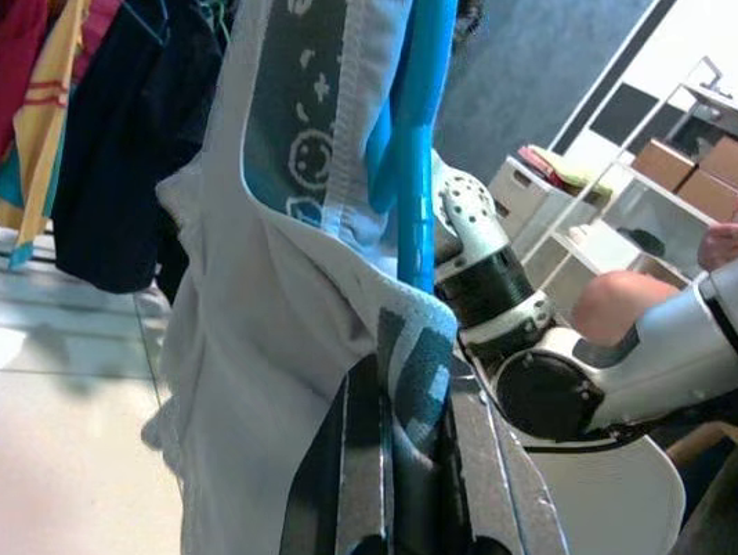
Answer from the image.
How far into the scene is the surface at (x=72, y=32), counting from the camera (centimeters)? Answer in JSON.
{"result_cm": 83.9}
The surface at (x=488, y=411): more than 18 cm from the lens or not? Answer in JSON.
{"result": false}
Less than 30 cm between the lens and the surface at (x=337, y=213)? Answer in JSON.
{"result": true}
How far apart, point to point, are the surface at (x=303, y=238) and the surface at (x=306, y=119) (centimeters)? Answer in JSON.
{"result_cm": 2.6}
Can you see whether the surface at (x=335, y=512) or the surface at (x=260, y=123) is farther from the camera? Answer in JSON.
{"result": "surface at (x=260, y=123)"}
